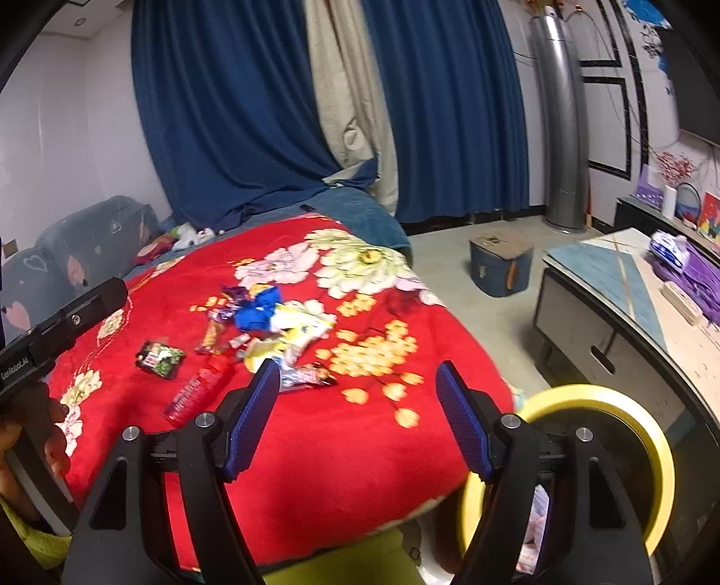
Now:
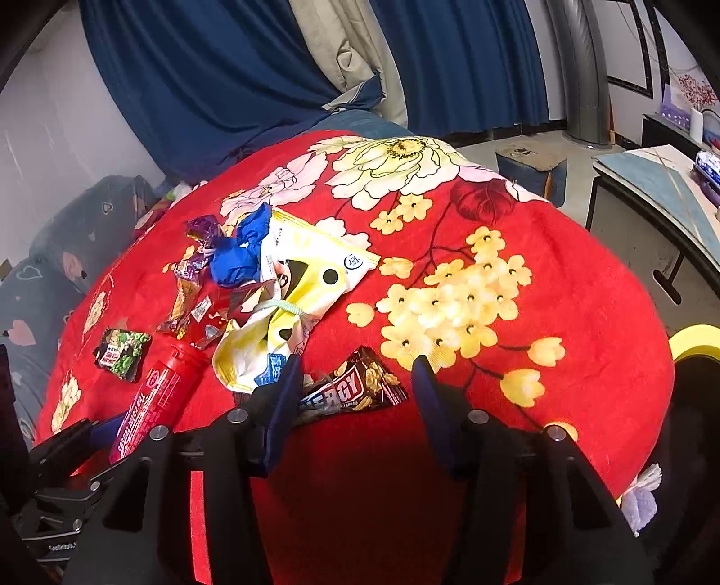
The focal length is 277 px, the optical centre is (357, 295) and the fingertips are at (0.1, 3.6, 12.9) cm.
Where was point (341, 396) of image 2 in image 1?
[306, 378]
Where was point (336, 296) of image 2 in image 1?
[310, 338]
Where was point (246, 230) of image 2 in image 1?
[261, 299]
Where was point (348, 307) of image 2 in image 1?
[317, 349]
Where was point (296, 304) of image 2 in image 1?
[288, 340]
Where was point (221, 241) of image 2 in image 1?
[245, 303]
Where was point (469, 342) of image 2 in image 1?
[375, 370]
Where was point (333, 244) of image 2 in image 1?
[314, 318]
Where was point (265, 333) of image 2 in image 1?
[271, 349]
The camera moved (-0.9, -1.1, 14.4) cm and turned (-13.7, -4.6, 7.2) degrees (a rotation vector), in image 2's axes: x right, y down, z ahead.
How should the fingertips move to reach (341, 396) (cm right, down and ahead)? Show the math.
Match in image 1: (306, 378)
Lens distortion: too large to triangulate
Estimated depth ≈ 11.3 cm
Right of the camera ≈ -0.7 cm
Down from the camera ≈ 4.3 cm
Offset = (right, down, depth) - fingertips = (-0.7, 4.3, 11.3) - (0.1, 3.6, 12.9) = (-0.8, 0.7, -1.6) cm
Between the fingers? yes
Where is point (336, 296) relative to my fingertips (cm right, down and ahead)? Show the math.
Match in image 1: (310, 338)
Lens distortion: too large to triangulate
Estimated depth ≈ 15.4 cm
Right of the camera = (x - centre x) * depth / focal length = (336 - 357) * 15.4 / 277 = -1.2 cm
Down from the camera = (y - centre y) * depth / focal length = (296 - 295) * 15.4 / 277 = 0.1 cm
Offset = (right, down, depth) - fingertips = (-1.2, 0.1, 15.4) - (0.1, 3.6, 12.9) = (-1.3, -3.5, 2.5) cm
Between the fingers? no
